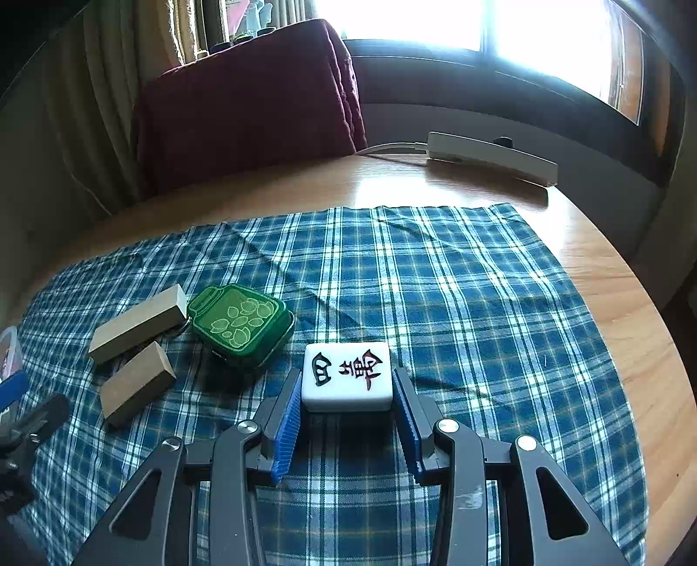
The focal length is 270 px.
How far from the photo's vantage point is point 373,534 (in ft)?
0.263

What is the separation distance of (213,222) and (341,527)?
0.930 ft

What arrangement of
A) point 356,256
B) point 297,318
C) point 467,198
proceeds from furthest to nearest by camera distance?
point 467,198, point 356,256, point 297,318

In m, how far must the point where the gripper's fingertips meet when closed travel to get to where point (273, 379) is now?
0.041

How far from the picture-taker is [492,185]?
0.894 feet

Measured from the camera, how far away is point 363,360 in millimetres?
115

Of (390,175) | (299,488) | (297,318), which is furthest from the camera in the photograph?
(390,175)

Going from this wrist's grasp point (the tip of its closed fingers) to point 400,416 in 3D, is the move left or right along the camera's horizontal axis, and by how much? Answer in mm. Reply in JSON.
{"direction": "right", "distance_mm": 18}

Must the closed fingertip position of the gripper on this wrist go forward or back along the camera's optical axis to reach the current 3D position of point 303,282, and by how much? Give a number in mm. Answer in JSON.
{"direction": "forward", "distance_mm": 46}

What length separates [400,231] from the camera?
0.209 meters

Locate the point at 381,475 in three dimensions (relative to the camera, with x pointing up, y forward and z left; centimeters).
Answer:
(-7.4, 9.8, -1.4)

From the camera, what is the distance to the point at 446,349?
0.136 m

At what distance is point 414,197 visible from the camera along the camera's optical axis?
0.250 metres

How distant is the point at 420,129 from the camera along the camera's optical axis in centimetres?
47.6

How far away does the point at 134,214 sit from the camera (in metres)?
0.317

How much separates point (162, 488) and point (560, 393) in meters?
0.179

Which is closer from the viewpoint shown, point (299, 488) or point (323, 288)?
point (299, 488)

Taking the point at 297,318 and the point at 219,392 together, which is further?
the point at 297,318

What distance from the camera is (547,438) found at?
96 millimetres

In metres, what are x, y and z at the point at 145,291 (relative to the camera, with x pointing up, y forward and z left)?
(0.012, 0.184, 0.179)

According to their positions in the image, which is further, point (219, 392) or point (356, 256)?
point (356, 256)

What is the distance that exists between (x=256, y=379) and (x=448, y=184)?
11.02 inches

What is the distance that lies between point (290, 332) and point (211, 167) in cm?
40.7

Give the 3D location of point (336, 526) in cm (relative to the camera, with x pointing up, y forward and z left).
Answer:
(-9.3, 8.4, 0.5)

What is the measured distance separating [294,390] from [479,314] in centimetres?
11.3

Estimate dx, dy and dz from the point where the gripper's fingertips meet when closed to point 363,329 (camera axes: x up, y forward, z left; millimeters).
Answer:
(23, 18, -7)

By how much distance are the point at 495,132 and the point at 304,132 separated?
44.5cm
